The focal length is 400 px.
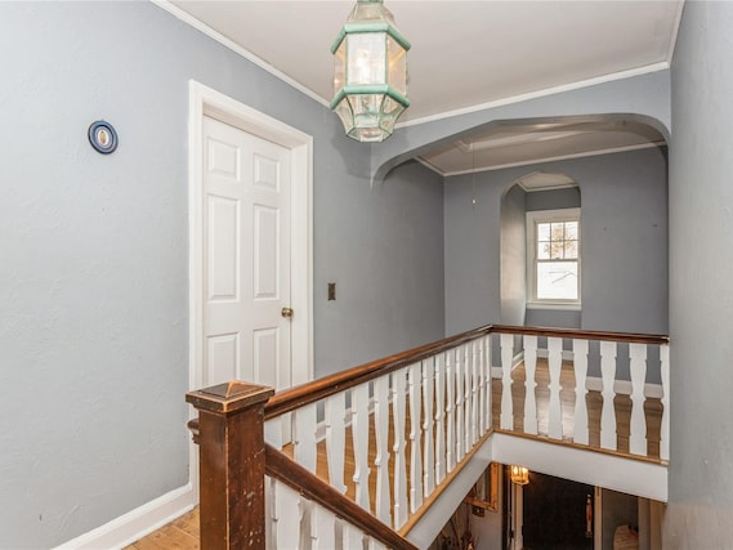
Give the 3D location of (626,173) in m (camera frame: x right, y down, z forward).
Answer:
(2.63, -1.03, 3.93)

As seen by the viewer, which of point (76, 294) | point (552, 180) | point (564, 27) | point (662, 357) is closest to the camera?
point (76, 294)

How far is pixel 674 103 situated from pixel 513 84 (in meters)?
0.93

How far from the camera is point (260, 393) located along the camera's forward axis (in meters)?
1.00

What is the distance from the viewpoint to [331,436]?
4.46ft

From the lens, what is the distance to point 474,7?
1904mm

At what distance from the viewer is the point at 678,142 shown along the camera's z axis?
205 centimetres

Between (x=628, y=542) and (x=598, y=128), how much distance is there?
554cm

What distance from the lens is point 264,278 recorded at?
2535 millimetres

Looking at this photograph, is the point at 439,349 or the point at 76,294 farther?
the point at 439,349

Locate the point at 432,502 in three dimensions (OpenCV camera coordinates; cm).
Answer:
(36, 123, 213)

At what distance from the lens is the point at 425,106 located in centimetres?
298

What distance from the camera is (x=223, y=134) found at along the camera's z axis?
2.29 m

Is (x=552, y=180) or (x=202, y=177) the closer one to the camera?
(x=202, y=177)

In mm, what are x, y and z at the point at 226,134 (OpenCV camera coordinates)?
(-800, -803, 2304)

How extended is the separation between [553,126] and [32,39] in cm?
351

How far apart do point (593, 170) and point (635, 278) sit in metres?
1.19

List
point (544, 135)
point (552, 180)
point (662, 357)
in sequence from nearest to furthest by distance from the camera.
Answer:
point (662, 357)
point (544, 135)
point (552, 180)

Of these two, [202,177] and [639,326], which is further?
[639,326]

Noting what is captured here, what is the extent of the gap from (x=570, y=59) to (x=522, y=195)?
11.4 ft

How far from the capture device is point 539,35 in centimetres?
214

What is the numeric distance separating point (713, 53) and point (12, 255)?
249 centimetres

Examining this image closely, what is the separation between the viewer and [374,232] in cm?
344
